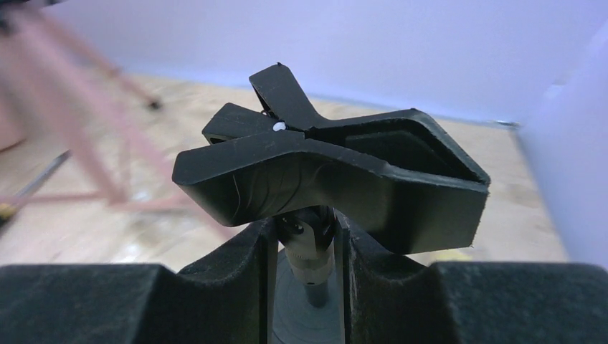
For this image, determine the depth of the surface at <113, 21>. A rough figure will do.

51 cm.

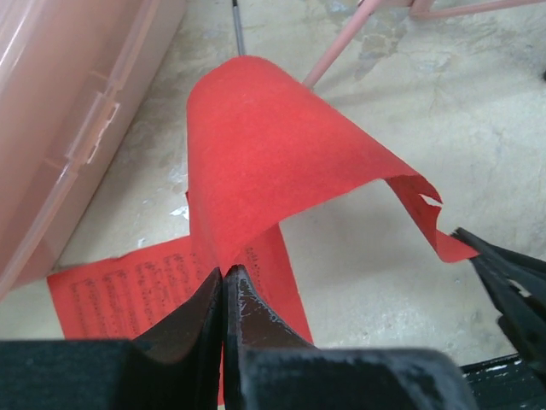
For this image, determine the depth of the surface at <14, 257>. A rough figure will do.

34 cm.

